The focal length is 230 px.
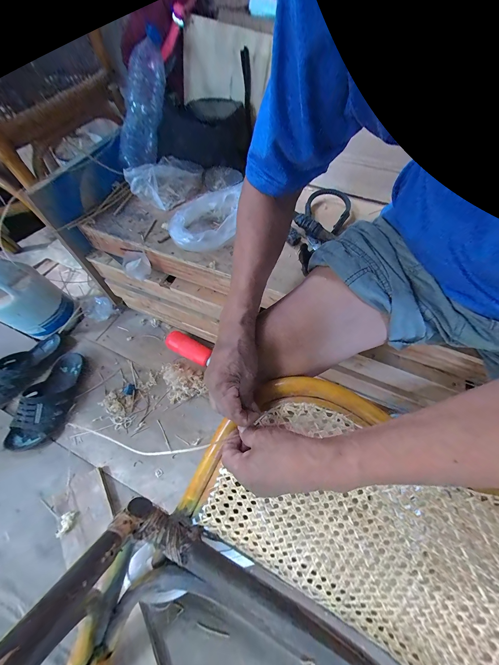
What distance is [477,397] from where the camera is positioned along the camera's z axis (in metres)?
0.189

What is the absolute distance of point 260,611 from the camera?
28.5 centimetres

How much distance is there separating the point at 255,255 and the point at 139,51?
1.834 ft

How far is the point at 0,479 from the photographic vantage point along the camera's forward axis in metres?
0.508

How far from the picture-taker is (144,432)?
22.55 inches

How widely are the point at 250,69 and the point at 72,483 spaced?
1.028 meters

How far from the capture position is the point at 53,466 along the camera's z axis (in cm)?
54.2

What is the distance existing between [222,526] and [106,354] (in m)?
0.551

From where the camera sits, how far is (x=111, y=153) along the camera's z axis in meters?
0.477

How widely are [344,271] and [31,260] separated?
3.533 ft

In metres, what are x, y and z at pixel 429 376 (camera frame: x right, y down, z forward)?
(0.330, 0.080, 0.424)

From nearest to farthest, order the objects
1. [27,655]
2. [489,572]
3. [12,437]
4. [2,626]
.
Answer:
1. [27,655]
2. [489,572]
3. [2,626]
4. [12,437]

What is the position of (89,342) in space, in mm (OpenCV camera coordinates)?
(-474, 28, 684)

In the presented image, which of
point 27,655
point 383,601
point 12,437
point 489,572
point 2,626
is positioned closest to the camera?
point 27,655

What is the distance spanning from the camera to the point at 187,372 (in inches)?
24.58

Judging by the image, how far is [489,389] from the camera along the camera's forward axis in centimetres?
19.0

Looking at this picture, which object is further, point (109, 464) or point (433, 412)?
point (109, 464)

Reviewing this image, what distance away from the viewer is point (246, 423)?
270 mm

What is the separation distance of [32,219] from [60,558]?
1023 millimetres

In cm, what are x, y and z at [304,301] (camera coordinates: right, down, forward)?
(7.6, -4.2, 32.0)

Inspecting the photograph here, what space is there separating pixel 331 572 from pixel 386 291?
1.195 ft

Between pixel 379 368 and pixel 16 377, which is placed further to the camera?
pixel 16 377

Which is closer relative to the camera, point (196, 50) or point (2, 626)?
point (2, 626)
